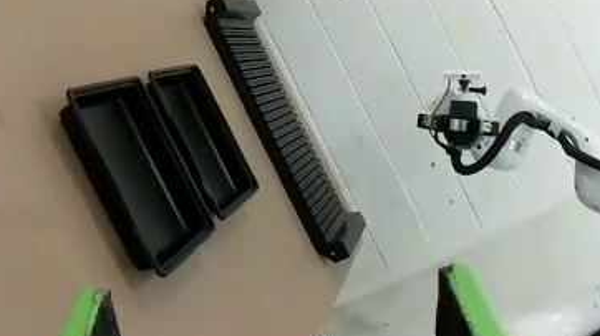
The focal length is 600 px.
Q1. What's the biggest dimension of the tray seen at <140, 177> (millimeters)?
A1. About 189 millimeters.

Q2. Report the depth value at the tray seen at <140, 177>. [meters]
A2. The depth is 0.596 meters.

